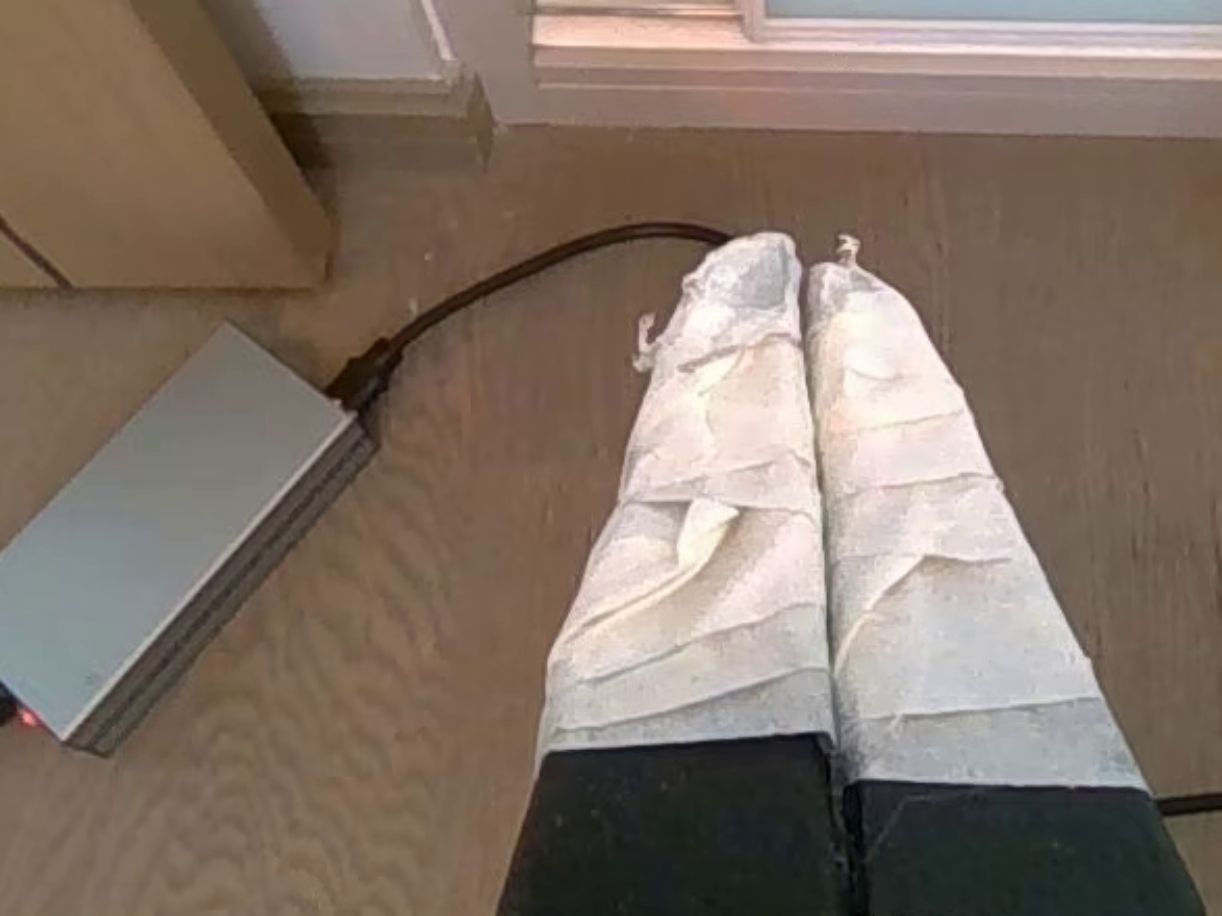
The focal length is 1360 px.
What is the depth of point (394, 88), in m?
0.808
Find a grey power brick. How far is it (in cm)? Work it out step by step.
Location: (159, 542)
Edges: (13, 699), (305, 379)
Apparent size = sqrt((305 - 13)**2 + (699 - 379)**2) = 433 px
Actual size ~ 21.9 cm
Depth = focal length * actual size / apparent size = 1360 * 21.9 / 433 = 68.8 cm
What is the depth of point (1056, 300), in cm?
79.7
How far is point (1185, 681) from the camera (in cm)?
70.3
